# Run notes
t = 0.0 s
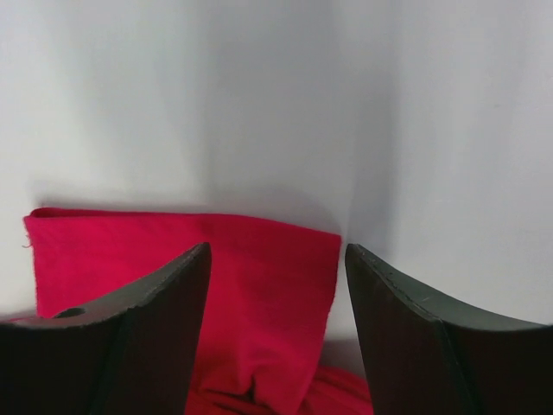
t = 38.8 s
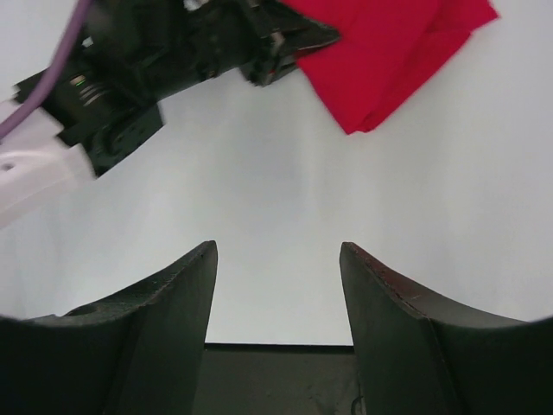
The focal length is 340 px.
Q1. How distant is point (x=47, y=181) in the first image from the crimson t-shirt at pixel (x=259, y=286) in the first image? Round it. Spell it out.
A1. Thirteen centimetres

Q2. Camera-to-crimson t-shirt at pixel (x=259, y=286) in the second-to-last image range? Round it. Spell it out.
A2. Sixteen centimetres

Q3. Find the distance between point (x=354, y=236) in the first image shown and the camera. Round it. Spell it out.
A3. Fifteen centimetres

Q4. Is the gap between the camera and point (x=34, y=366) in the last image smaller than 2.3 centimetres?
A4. Nope

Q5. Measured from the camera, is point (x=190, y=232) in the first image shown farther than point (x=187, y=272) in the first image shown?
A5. Yep

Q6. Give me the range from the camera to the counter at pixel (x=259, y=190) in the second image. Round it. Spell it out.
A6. Forty-three centimetres

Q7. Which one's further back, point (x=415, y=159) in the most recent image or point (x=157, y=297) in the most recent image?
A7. Point (x=415, y=159) in the most recent image

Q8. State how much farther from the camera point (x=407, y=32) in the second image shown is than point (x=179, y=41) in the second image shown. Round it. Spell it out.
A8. Nine centimetres

